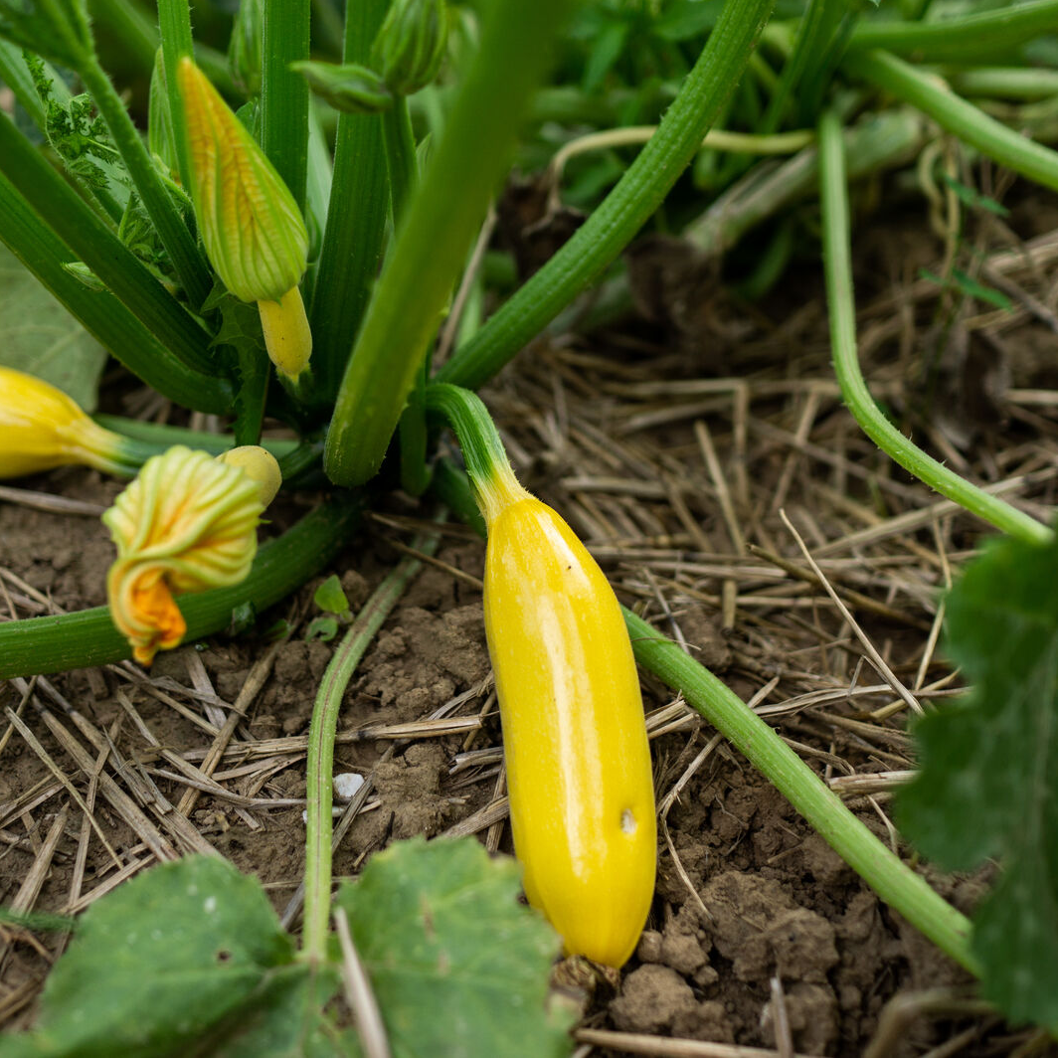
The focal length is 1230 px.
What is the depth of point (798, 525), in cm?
54.4
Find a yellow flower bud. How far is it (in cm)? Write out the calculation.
Pixel: (247, 219)
Edge pixels: (186, 56), (300, 371)
Size in pixels = sqrt((300 - 186)^2 + (371 - 56)^2) = 335 px
Physical size ≈ 9.7 cm
Depth = focal length * physical size / size in pixels = 1230 * 9.7 / 335 = 35.6 cm
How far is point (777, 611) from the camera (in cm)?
49.1
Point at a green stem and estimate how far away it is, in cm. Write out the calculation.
Pixel: (778, 769)
Edge pixels: (440, 463), (973, 960)
Size in pixels = sqrt((973 - 440)^2 + (960 - 463)^2) = 729 px
Physical size ≈ 21.6 cm
Depth = focal length * physical size / size in pixels = 1230 * 21.6 / 729 = 36.4 cm
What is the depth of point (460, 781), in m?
0.411
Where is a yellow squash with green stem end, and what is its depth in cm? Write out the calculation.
Pixel: (565, 718)
Edge pixels: (469, 394), (617, 962)
Size in pixels = sqrt((617 - 469)^2 + (962 - 394)^2) = 587 px
Physical size ≈ 17.4 cm
Depth = focal length * physical size / size in pixels = 1230 * 17.4 / 587 = 36.5 cm
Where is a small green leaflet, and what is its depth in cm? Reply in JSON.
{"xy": [30, 328], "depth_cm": 55.6}
